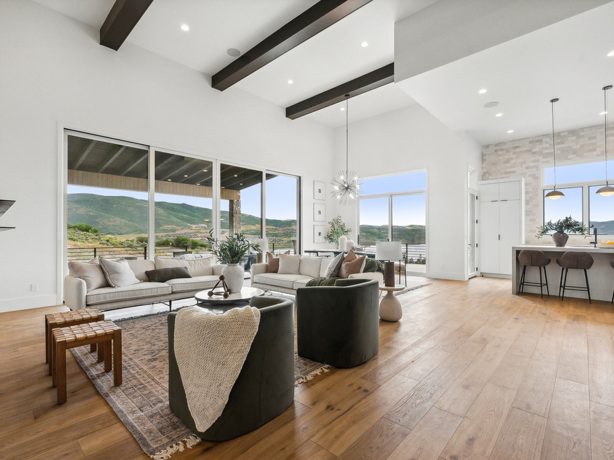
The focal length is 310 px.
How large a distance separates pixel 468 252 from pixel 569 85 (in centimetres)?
376

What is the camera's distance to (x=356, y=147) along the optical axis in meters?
9.08

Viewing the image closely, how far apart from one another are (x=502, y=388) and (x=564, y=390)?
42 cm

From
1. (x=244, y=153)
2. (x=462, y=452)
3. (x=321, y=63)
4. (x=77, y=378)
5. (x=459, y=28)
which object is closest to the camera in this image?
(x=462, y=452)

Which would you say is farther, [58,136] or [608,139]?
[608,139]

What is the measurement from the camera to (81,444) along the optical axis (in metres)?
1.62

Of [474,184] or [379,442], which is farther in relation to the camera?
[474,184]

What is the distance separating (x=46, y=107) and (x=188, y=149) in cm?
214

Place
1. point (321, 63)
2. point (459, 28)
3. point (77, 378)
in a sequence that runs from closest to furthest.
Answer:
point (77, 378)
point (459, 28)
point (321, 63)

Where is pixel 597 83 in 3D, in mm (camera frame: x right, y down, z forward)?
(4546, -2296, 4830)

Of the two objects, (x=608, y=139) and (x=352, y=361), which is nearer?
(x=352, y=361)

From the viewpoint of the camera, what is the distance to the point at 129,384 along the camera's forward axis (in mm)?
2242

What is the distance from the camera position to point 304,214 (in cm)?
867

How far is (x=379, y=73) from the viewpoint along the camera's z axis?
20.3 feet

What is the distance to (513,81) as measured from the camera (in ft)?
15.7

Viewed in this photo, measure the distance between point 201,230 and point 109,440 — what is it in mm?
4986

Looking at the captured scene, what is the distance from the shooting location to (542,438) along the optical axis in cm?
164

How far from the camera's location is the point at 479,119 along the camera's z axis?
641cm

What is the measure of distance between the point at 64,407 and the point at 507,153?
9334mm

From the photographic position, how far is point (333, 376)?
7.77 feet

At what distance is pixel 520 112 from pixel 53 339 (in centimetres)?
766

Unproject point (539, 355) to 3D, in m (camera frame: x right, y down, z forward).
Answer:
(2.08, 1.13, 2.76)

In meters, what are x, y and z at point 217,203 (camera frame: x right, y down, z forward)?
(-1.89, -0.57, 6.64)
